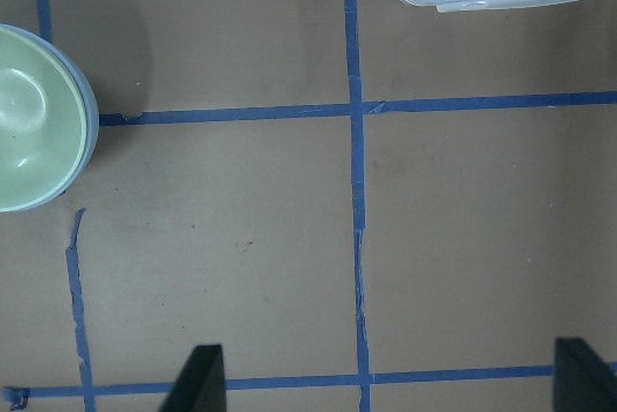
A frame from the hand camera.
Shift the hand to face the green bowl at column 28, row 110: how much over and up or down (millimetres)? A rough figure will do.
left 265; up 65

remaining end effector advance to the green bowl (millimetres)? A rough figure will do. Digits only.
279

